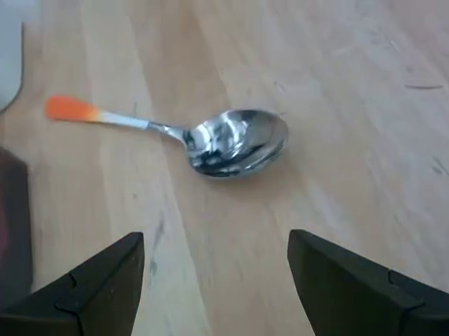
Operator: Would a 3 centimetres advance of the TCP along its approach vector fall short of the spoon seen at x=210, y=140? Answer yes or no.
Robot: Yes
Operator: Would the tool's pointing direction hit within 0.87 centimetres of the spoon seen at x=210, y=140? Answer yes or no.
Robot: No
